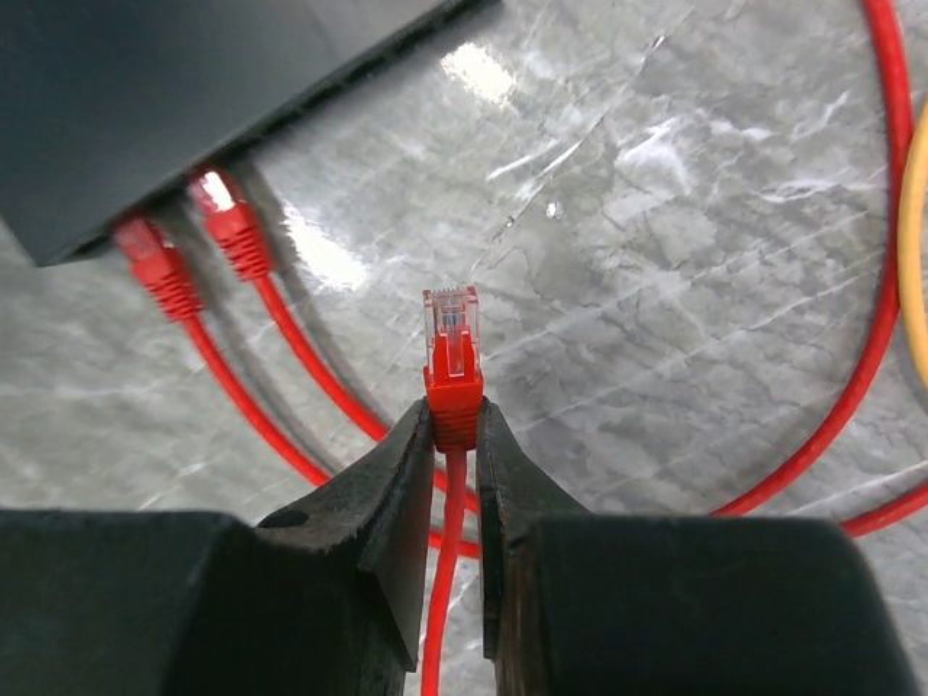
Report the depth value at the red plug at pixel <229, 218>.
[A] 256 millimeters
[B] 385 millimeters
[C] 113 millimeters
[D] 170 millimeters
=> [D] 170 millimeters
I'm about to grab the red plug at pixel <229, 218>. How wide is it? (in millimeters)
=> 14 millimeters
